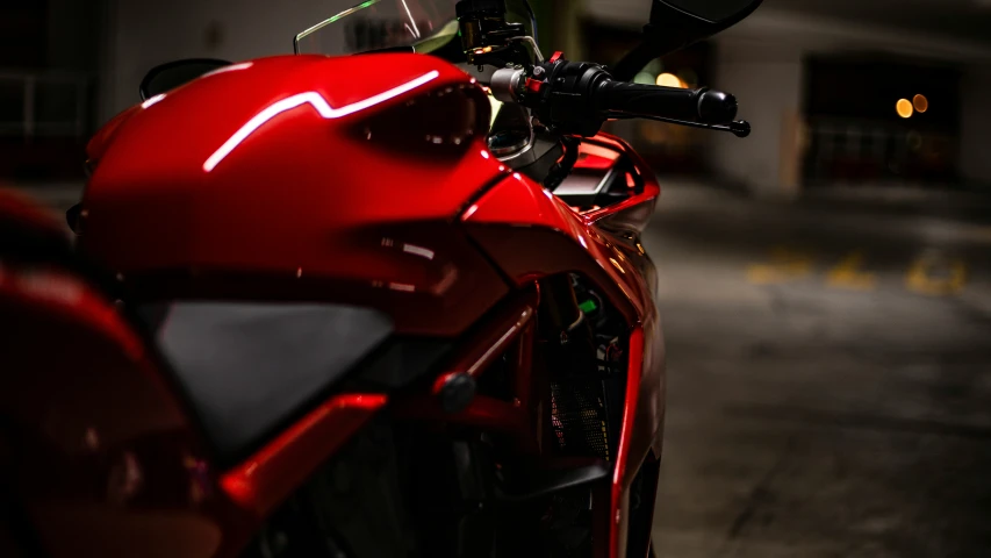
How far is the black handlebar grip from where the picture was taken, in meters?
1.47 meters
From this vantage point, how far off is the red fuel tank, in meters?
1.19 meters
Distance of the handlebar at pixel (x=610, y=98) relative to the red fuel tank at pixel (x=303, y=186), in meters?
0.42 meters
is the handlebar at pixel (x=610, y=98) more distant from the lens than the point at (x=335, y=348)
Yep
